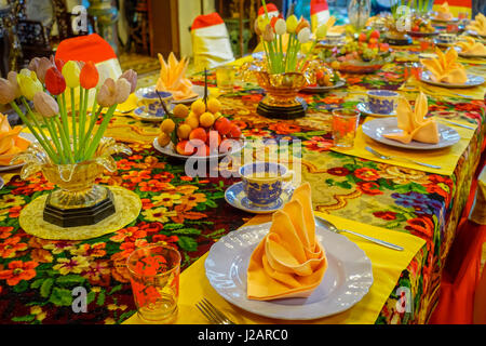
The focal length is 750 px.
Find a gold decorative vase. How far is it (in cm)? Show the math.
Pixel: (75, 185)
Edge pixels: (21, 176), (110, 191)
Size in the image = sqrt((110 - 21)^2 + (191 - 176)^2) = 90 px
Real size ≈ 16.0 cm
Depth = focal length * real size / size in the image = 750 * 16.0 / 90 = 133.3 cm
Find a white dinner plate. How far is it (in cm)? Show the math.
Pixel: (319, 303)
Edge pixels: (206, 268), (370, 283)
Size in the image = sqrt((370 - 206)^2 + (283 - 268)^2) = 165 px
Real size ≈ 25.0 cm
Depth = focal length * real size / size in the image = 750 * 25.0 / 165 = 113.6 cm
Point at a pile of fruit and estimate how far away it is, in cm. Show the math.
Pixel: (198, 129)
Edge pixels: (160, 129), (240, 130)
Size in the image = sqrt((240 - 160)^2 + (130 - 129)^2) = 80 px
Real size ≈ 16.8 cm
Depth = focal length * real size / size in the image = 750 * 16.8 / 80 = 157.5 cm
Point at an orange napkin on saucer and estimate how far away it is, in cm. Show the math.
Pixel: (288, 253)
Edge pixels: (272, 298), (309, 185)
Size in the image = sqrt((309 - 272)^2 + (298 - 185)^2) = 119 px
Real size ≈ 17.9 cm
Depth = focal length * real size / size in the image = 750 * 17.9 / 119 = 112.8 cm
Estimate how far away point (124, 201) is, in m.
1.42
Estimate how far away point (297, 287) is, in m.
1.10
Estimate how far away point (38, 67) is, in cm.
128.9
